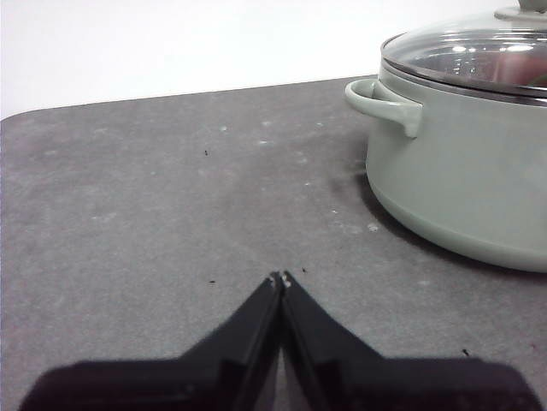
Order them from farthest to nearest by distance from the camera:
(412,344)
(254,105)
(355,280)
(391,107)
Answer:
(254,105) > (355,280) > (391,107) > (412,344)

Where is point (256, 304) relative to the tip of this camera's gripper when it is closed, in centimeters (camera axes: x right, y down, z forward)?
(-0.6, 0.0, -2.8)

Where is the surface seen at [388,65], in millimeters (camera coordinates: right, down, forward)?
(83, -108, 299)

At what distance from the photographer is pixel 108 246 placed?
349 mm

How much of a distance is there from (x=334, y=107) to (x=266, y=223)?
1.118 feet

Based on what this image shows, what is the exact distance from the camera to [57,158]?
51.7cm

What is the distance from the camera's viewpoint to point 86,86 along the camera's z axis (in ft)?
2.31

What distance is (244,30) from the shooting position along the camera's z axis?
71.7 cm

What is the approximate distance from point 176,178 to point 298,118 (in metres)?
0.24

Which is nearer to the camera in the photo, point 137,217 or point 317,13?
point 137,217

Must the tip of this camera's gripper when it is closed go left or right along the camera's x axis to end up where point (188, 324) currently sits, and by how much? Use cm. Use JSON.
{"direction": "left", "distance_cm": 6.3}

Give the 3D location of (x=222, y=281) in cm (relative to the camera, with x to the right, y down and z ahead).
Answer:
(-4.5, 5.9, 30.6)

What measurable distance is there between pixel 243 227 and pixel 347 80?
511 millimetres

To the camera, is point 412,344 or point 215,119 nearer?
point 412,344

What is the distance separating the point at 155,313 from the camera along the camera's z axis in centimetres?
28.0

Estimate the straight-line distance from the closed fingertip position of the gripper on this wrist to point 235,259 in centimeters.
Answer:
19.9

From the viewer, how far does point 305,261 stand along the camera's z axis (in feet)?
1.05

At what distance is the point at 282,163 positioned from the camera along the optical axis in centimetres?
47.5

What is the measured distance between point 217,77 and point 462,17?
0.51 m

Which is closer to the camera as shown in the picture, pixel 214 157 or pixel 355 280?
pixel 355 280

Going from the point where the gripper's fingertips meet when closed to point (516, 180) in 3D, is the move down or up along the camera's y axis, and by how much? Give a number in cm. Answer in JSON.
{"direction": "up", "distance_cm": 4.3}

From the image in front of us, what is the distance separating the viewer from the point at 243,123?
1.958 ft

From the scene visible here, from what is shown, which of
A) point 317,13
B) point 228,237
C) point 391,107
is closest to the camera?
point 391,107

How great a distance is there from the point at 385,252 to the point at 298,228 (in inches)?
3.18

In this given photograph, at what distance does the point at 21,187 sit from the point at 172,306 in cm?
29.2

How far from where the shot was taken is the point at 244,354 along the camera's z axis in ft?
0.26

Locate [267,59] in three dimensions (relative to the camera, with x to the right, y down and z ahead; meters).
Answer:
(-0.024, -0.284, 0.755)
